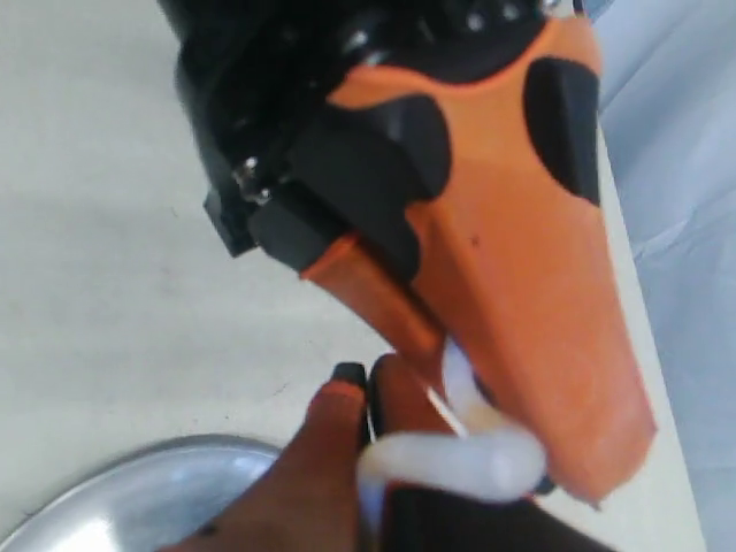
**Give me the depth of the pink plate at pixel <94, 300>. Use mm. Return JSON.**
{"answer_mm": null}

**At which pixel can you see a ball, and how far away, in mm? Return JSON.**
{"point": null, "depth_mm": null}

**Give the depth of the plate at pixel <151, 496> relative to the camera. Use mm. Return JSON.**
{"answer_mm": 310}

